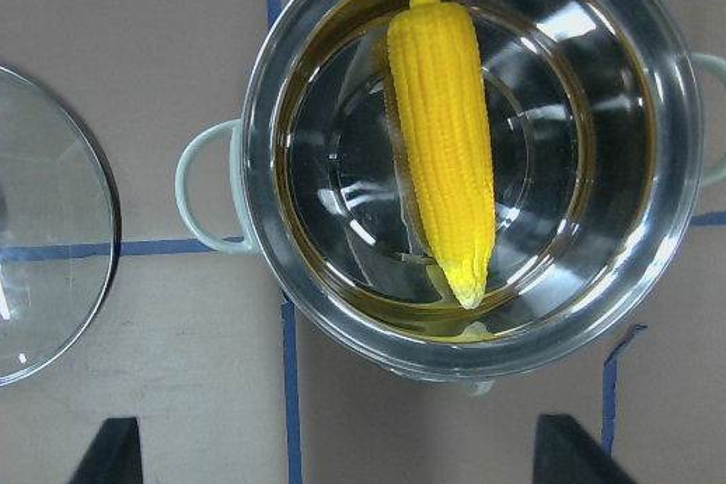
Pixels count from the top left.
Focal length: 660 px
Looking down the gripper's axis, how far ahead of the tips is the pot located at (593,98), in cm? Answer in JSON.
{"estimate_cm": 25.1}
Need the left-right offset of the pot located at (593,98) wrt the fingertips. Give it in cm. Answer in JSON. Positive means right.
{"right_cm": 16.1}
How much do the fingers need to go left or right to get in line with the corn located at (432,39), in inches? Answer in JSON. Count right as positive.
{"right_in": 2.5}
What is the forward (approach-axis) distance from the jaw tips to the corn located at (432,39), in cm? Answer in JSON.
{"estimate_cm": 23.7}
